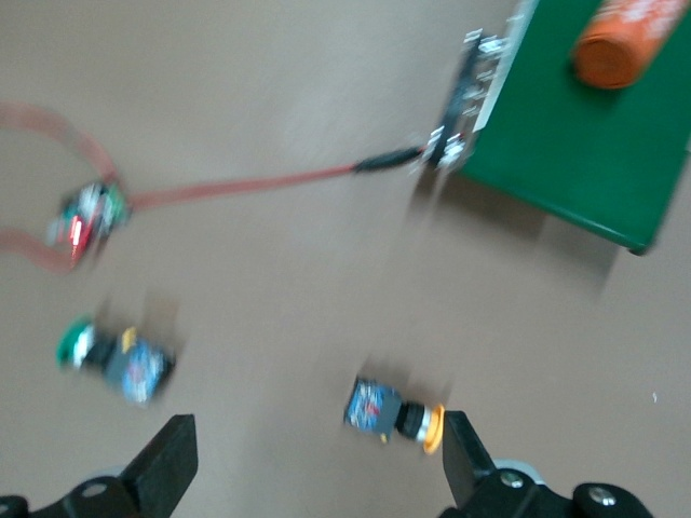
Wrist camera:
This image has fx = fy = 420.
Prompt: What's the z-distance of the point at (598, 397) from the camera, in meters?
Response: 0.366 m.

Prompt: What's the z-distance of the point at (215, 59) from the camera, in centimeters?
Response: 35.7 cm.

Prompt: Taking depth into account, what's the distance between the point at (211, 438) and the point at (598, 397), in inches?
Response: 13.3 in.

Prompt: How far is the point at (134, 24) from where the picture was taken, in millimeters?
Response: 355 mm.

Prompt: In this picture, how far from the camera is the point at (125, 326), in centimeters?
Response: 34.9 cm.

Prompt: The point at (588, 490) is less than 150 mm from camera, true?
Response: Yes.

